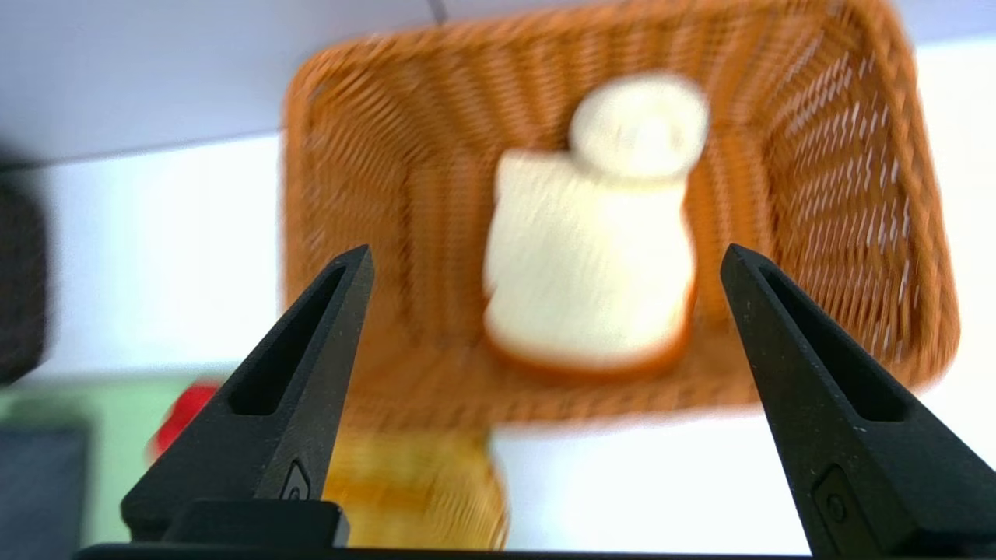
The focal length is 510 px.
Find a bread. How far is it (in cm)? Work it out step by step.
Location: (589, 257)
Edge pixels: (494, 215), (687, 230)
Size in the image = sqrt((687 - 494)**2 + (230 - 215)**2) = 194 px
Actual size ~ 9.7 cm
Depth = focal length * actual size / size in the image = 510 * 9.7 / 194 = 25.5 cm
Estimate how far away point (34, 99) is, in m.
0.30
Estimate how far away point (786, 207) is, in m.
0.28
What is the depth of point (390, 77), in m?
0.27
